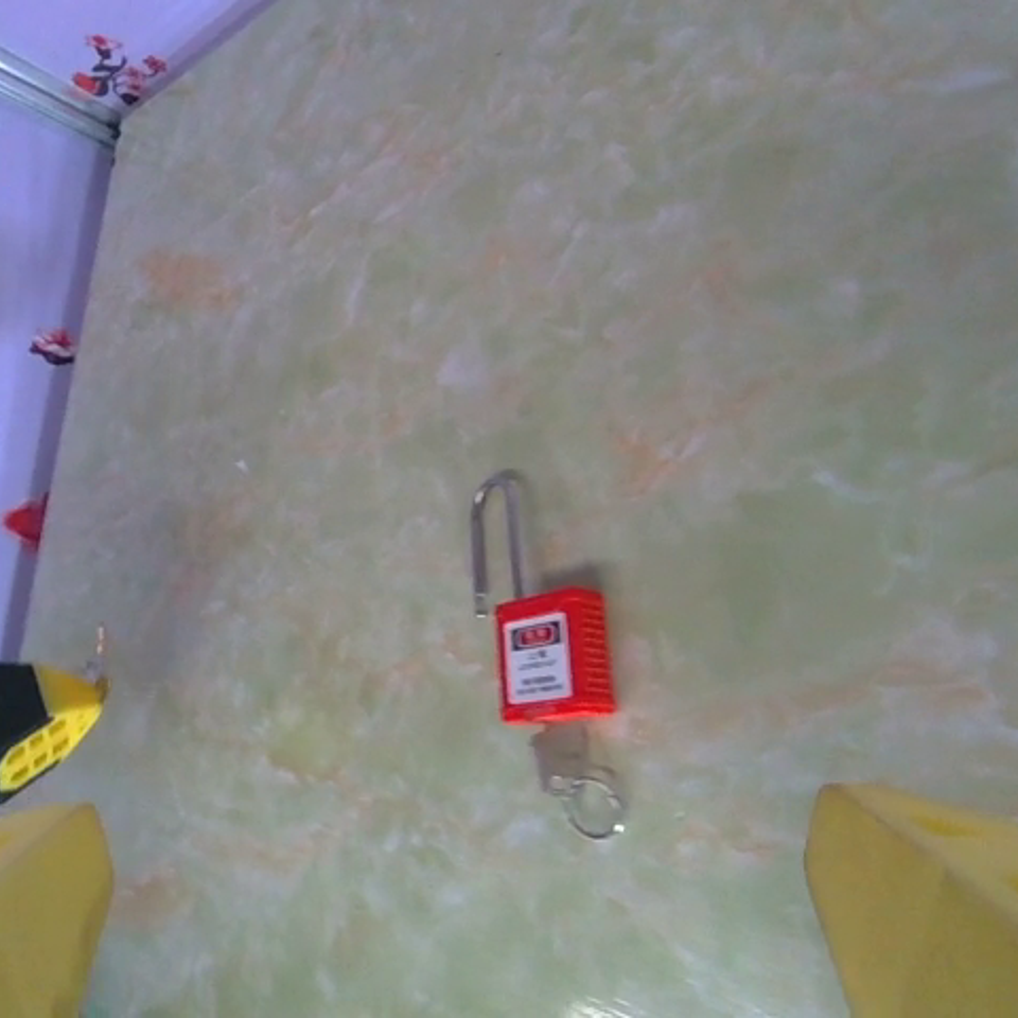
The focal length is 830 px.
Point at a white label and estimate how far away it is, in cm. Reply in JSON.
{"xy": [535, 641], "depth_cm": 30.3}
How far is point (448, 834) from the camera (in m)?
0.341
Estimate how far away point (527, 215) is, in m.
0.374
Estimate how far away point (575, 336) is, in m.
0.343
